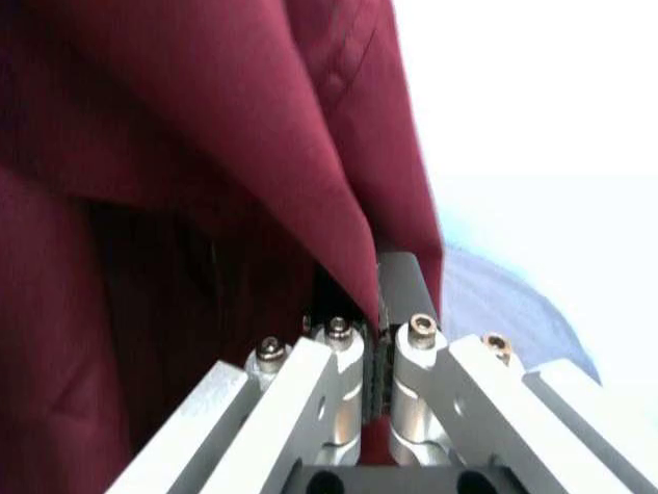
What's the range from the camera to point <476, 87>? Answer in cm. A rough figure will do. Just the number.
47

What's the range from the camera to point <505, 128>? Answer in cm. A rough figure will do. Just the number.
47

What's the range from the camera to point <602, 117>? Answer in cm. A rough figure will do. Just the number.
43

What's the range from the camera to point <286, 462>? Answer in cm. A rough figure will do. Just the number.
6

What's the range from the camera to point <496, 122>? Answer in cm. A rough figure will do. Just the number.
47

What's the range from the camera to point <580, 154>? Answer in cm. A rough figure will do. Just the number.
45

